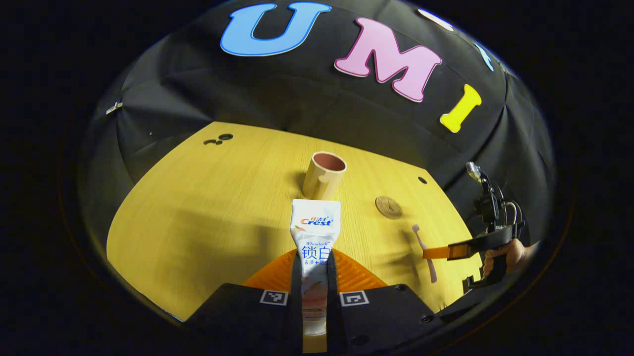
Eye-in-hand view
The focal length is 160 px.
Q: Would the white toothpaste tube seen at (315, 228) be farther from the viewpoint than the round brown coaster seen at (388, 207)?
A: Nope.
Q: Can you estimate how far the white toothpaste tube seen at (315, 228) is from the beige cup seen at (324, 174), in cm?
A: Close to 18 cm.
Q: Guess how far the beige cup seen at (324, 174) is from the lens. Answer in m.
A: 0.30 m, roughly.
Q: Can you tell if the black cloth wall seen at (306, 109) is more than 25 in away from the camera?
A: Nope.
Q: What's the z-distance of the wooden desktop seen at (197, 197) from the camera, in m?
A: Estimated at 0.27 m.
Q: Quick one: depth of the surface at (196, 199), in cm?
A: I'd say 26 cm.
